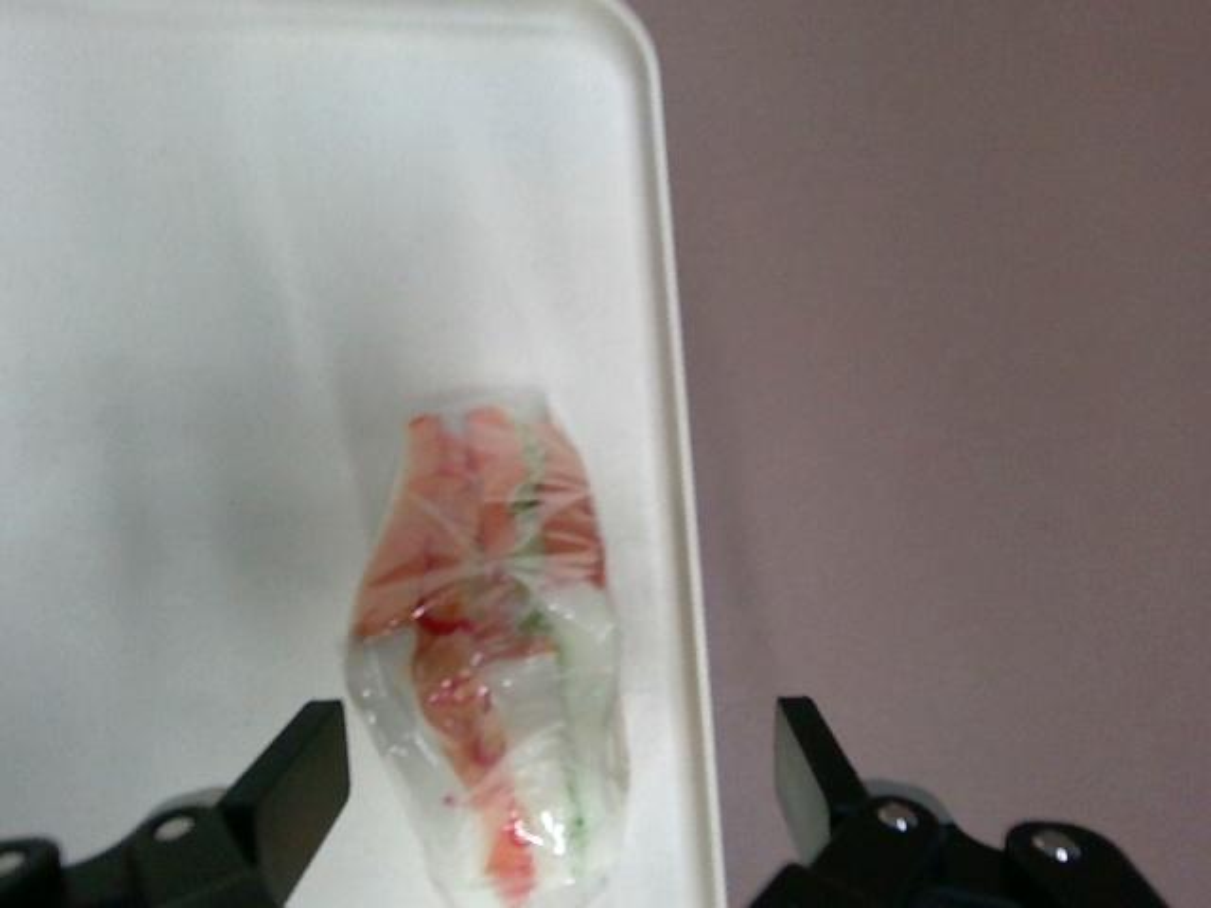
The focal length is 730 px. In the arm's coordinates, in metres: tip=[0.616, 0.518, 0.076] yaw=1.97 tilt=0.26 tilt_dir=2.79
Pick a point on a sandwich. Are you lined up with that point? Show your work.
Sandwich: at (489, 644)
Going straight down, the gripper lands at: (556, 676)
Gap right in the image ≈ -0.016 m
Gap up in the image ≈ 0.010 m
Image right, in the arm's axes = (cos(yaw), sin(yaw)) = (cos(1.97), sin(1.97)) = (-0.389, 0.921)
Image up, in the arm's axes = (-sin(yaw), cos(yaw)) = (-0.921, -0.389)
Move = gap right * image right + gap up * image up = -0.016 * (-0.389, 0.921) + 0.010 * (-0.921, -0.389) = (-0.003, -0.019) m
Target = tip + move = (0.616, 0.518) + (-0.003, -0.019) = (0.613, 0.499) m
Length of the move = sqrt((-0.003)^2 + (-0.019)^2) = 0.019 m
Lined up (within 0.02 m)? 0.019 < 0.02, so yes
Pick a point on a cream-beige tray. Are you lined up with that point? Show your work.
Cream-beige tray: at (228, 227)
Going straight down, the gripper lands at: (556, 676)
Gap right in the image ≈ -0.093 m
Gap up in the image ≈ 0.129 m
Image right, in the arm's axes = (cos(yaw), sin(yaw)) = (cos(1.97), sin(1.97)) = (-0.389, 0.921)
Image up, in the arm's axes = (-sin(yaw), cos(yaw)) = (-0.921, -0.389)
Move = gap right * image right + gap up * image up = -0.093 * (-0.389, 0.921) + 0.129 * (-0.921, -0.389) = (-0.083, -0.136) m
Target = tip + move = (0.616, 0.518) + (-0.083, -0.136) = (0.533, 0.382) m
Length of the move = sqrt((-0.083)^2 + (-0.136)^2) = 0.159 m
Lined up (within 0.02 m)? 0.159 >= 0.02, so no
